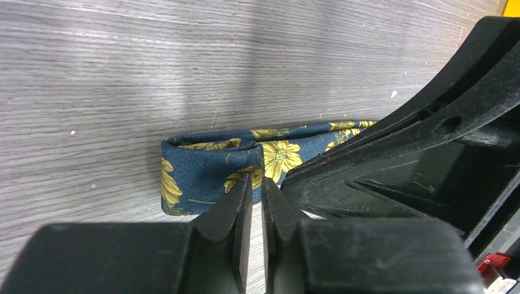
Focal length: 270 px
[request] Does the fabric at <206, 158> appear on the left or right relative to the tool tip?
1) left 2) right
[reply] 1
